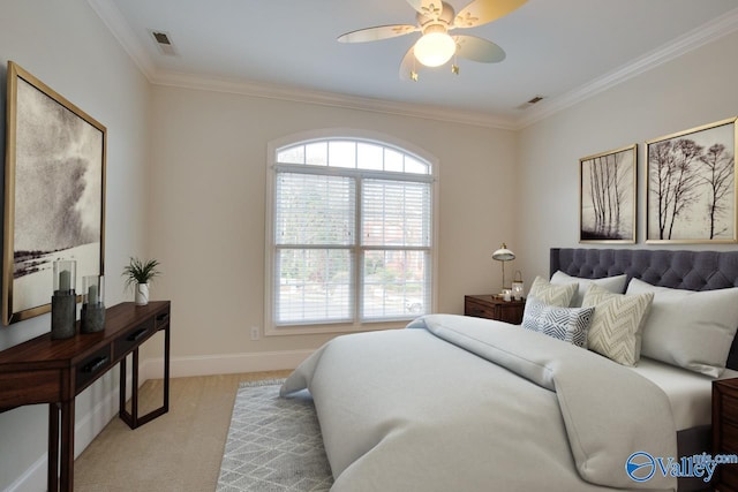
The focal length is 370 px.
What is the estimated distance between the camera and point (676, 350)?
209 cm

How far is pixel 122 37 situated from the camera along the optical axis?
8.76ft

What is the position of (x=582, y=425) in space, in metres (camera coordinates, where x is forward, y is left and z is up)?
(1.47, -0.86, -0.72)

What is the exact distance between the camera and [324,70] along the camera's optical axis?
3.29 meters

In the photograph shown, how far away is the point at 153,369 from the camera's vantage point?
3.36m

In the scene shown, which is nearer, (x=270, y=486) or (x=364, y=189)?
(x=270, y=486)

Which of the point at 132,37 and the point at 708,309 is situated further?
the point at 132,37

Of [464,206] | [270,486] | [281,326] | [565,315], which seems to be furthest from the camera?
[464,206]

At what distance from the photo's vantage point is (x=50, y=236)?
1.83m

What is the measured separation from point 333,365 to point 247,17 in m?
2.42

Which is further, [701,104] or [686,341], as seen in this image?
[701,104]

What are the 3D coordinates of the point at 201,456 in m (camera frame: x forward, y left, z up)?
(2.16, 0.99, -1.24)

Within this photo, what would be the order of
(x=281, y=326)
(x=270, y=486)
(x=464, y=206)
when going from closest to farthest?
(x=270, y=486) → (x=281, y=326) → (x=464, y=206)

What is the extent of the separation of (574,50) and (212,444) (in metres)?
3.83

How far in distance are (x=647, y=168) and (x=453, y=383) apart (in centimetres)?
259

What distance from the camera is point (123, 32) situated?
8.71 ft

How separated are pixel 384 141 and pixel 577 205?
208cm

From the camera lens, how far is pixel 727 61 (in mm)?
2484

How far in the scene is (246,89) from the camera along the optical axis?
140 inches

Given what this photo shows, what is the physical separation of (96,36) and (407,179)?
9.35 ft

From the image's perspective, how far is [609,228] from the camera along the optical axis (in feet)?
10.8

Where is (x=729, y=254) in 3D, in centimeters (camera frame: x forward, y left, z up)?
(235, -231, -5)

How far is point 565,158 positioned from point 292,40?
2.89 meters
